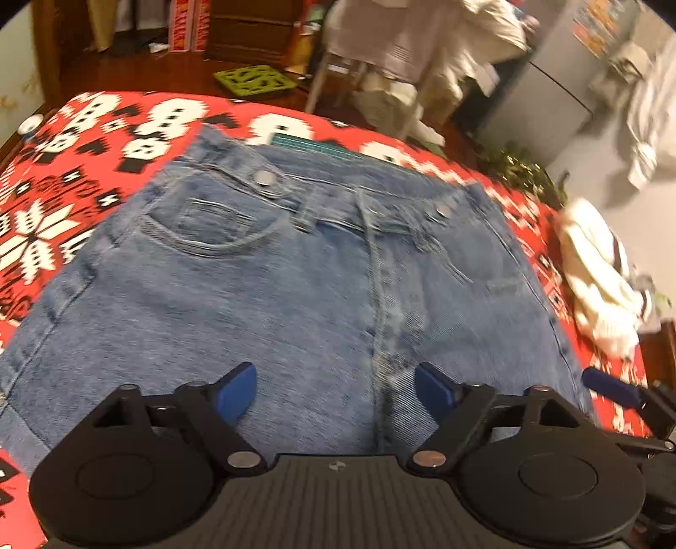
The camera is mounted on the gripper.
Point column 483, row 207 is it farther from camera than the jeans @ column 296, row 296? -> yep
When you look at this picture and think about how far things are from the camera, which would you say is nearer, point column 562, row 95 or point column 310, row 521? -> point column 310, row 521
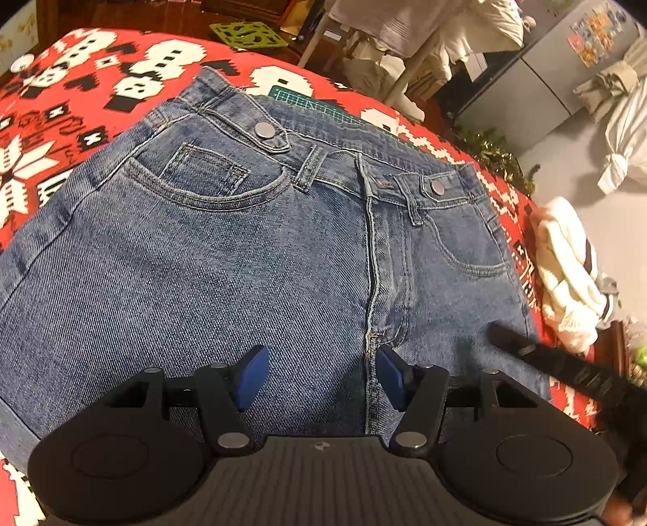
Point column 415, row 116 is it farther from camera than the green cutting mat @ column 307, row 100? -> yep
When you look at this picture and think about how far things are from the camera, which would you say is nearer, the crumpled white sweater @ column 566, row 267 or point column 288, row 410? -> point column 288, row 410
